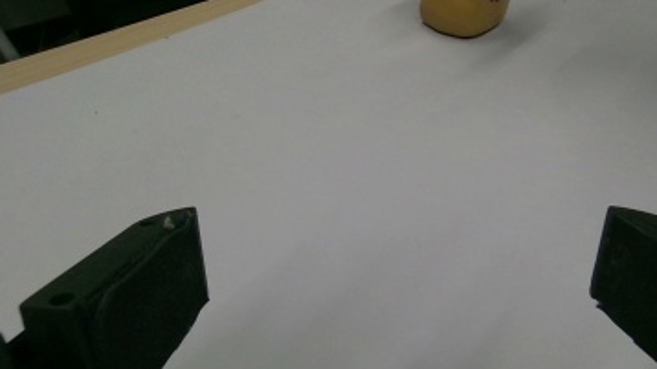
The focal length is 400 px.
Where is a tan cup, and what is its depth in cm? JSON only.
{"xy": [463, 22], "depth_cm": 33.3}
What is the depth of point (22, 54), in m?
1.327
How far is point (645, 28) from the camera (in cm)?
36.7
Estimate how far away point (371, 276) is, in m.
0.188
